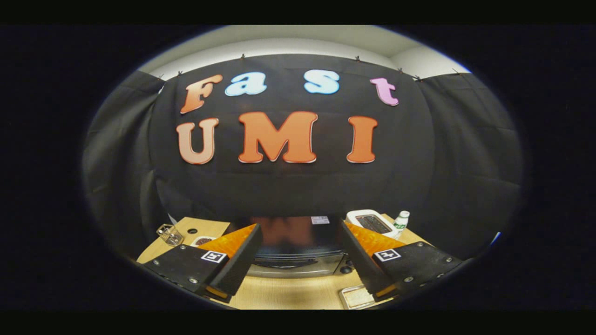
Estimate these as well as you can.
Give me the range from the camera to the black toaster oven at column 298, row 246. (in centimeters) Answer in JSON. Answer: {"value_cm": 30.8}
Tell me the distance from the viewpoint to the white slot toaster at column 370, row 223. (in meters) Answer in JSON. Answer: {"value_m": 0.468}
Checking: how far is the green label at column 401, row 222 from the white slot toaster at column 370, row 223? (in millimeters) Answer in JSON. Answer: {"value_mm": 124}
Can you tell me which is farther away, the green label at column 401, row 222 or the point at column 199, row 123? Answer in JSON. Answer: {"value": "point at column 199, row 123"}
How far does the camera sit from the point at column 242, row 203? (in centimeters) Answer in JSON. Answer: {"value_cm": 77.7}
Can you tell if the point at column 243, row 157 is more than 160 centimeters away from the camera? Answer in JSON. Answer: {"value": false}
